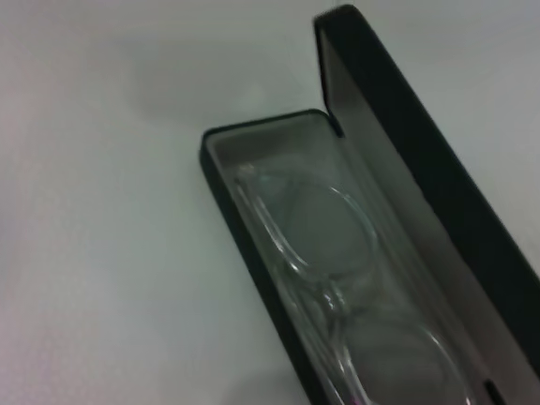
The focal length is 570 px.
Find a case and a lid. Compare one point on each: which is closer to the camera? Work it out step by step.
Case: pixel (457, 278), depth: about 18.6 cm
Lid: pixel (527, 344), depth: about 16.0 cm
Comparison: 16.0 < 18.6
Closer to the camera: lid
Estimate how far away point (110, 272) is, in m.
0.207
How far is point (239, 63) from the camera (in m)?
0.280
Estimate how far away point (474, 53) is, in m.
0.341
